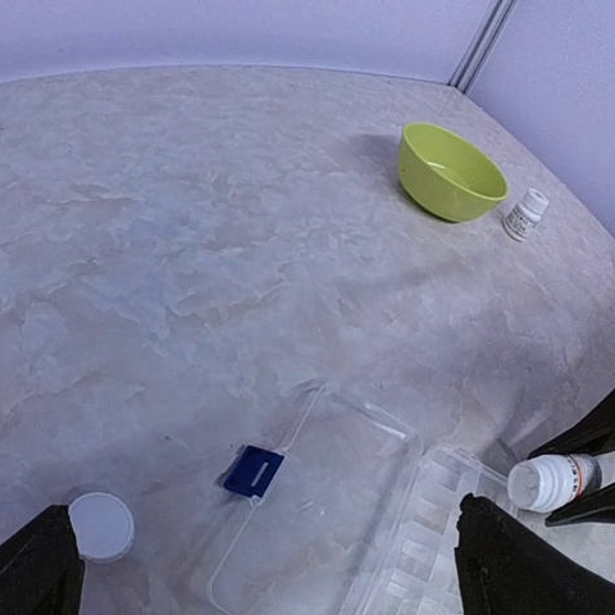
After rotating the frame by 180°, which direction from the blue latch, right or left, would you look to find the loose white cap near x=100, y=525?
right

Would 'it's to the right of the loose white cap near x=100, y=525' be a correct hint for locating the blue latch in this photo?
yes

